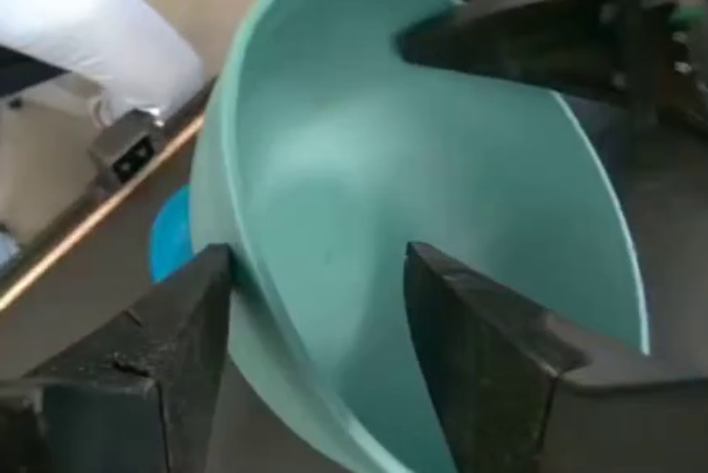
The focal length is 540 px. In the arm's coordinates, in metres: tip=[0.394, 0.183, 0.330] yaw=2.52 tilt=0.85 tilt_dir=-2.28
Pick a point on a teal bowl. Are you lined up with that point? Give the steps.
Teal bowl: pixel (369, 152)
Spot straight below the gripper: (251, 416)
Error right in the image ≈ 0.032 m
Error up in the image ≈ 0.076 m
Image right, in the arm's axes = (cos(yaw), sin(yaw)) = (cos(2.52), sin(2.52)) = (-0.813, 0.582)
Image up, in the arm's axes = (-sin(yaw), cos(yaw)) = (-0.582, -0.813)
Move = error right × image right + error up × image up = 0.032 × (-0.813, 0.582) + 0.076 × (-0.582, -0.813) = (-0.070, -0.043) m
Goal = tip + move = (0.394, 0.183) + (-0.070, -0.043) = (0.324, 0.140) m
Length of the move = √((-0.070)² + (-0.043)²) = 0.082 m
Lined up (within 0.02 m)? 0.082 ≥ 0.02, so no
